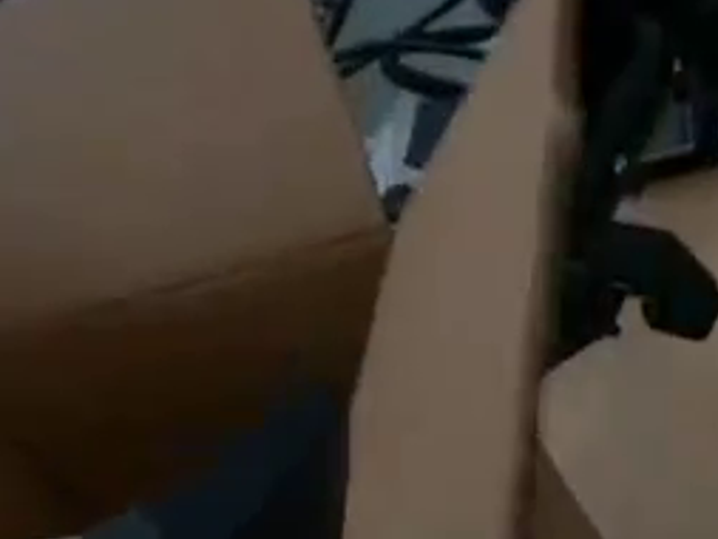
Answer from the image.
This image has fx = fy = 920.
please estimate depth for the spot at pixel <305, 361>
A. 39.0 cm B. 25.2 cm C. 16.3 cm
A
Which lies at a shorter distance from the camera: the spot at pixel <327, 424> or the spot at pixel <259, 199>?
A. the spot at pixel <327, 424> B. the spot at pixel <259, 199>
A
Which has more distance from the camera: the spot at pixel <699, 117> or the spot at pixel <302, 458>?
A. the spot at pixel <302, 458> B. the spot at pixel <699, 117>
B
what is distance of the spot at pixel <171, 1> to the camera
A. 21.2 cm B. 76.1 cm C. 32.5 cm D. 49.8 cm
C
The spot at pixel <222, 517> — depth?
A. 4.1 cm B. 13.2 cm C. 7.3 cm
C
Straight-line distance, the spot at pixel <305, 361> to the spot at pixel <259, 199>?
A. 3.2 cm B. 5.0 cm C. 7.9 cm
C
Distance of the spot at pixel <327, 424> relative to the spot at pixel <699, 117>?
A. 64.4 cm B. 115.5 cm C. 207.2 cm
A
